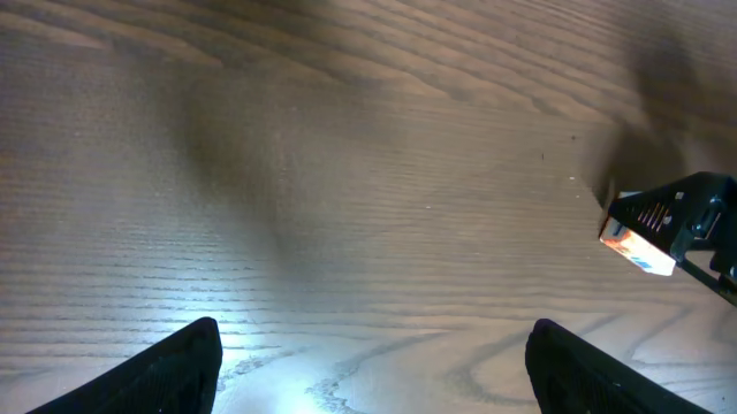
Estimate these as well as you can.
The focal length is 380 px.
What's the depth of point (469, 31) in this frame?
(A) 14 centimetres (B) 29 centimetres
B
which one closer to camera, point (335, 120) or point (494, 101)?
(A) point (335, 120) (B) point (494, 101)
A
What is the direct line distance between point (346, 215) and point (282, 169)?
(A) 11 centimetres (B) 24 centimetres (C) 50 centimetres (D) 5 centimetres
D
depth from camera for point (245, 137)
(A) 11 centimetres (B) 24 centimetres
B
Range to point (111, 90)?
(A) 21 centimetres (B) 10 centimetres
A
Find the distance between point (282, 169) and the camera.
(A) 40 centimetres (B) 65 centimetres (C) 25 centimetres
C
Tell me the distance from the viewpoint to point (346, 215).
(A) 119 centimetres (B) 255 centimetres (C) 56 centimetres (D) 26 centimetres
D
